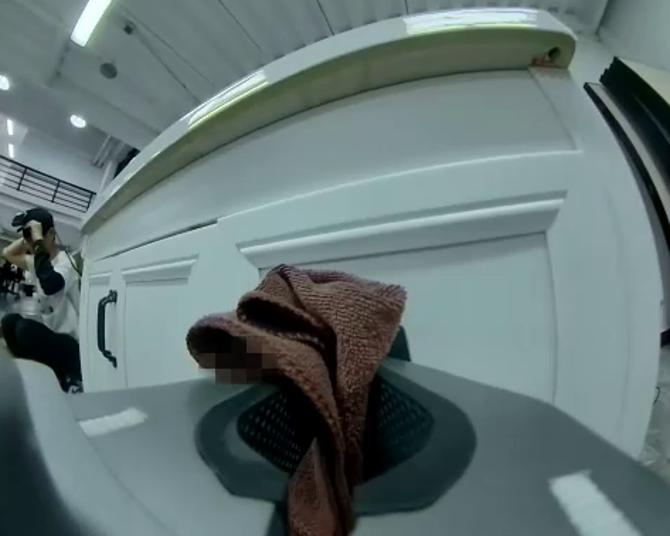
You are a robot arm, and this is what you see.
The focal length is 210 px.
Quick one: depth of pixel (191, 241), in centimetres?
19.9 centimetres
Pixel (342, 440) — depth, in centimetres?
8.0 centimetres
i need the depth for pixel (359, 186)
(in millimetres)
130 millimetres
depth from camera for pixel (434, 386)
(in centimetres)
6.8 centimetres
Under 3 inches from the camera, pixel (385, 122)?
no
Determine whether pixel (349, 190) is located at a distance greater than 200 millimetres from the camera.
no
